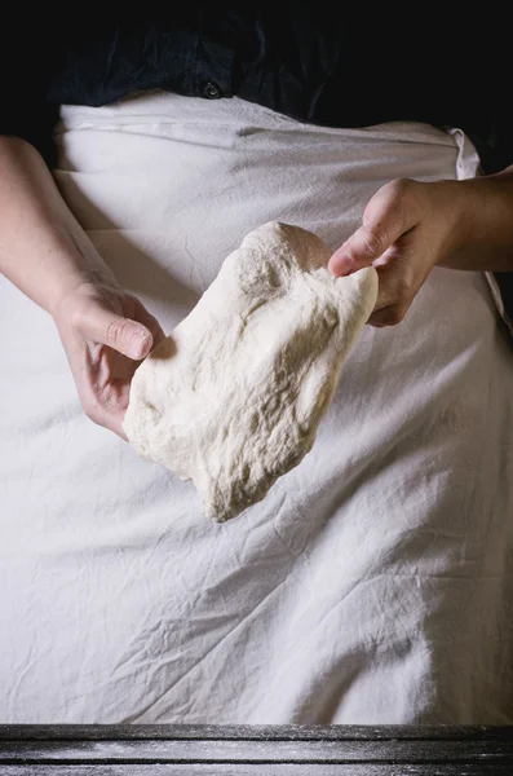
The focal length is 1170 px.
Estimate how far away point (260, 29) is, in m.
1.054
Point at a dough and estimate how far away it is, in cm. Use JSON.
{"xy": [250, 367], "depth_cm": 89.5}
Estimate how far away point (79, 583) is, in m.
1.124
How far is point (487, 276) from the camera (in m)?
1.148
